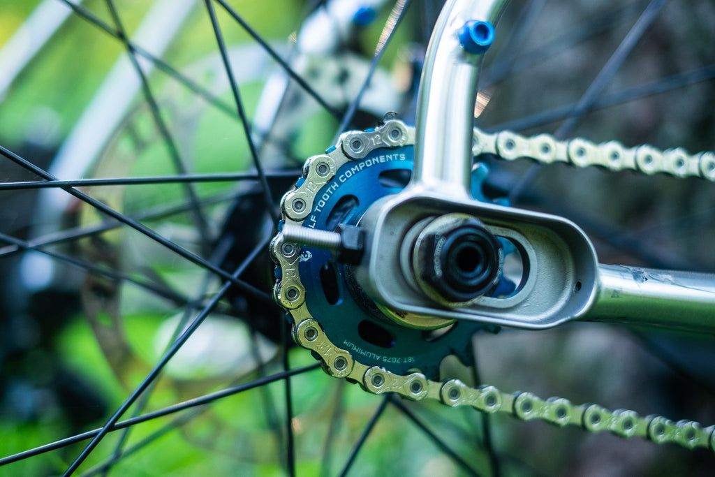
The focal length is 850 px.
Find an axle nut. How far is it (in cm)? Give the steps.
Location: (456, 260)
Opposite edges: (417, 236), (497, 283)
Size in the image = √((497 - 417)² + (283 - 236)²) = 93 px
True size ≈ 2.5 cm
Distance = focal length · true size / size in the image = 850 · 2.5 / 93 = 22.8 cm
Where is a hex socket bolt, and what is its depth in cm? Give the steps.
Location: (330, 241)
Opposite edges: (281, 231), (364, 247)
Size in the image = √((364 - 281)² + (247 - 231)²) = 85 px
True size ≈ 2.3 cm
Distance = focal length · true size / size in the image = 850 · 2.3 / 85 = 23.0 cm
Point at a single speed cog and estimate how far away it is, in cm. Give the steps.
Location: (334, 281)
Opposite edges: (332, 148), (385, 369)
Size in the image = √((385 - 332)² + (369 - 148)²) = 227 px
True size ≈ 6.9 cm
Distance = focal length · true size / size in the image = 850 · 6.9 / 227 = 25.8 cm
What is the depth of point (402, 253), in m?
0.23
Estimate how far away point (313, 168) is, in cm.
25.2
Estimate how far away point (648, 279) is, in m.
0.26
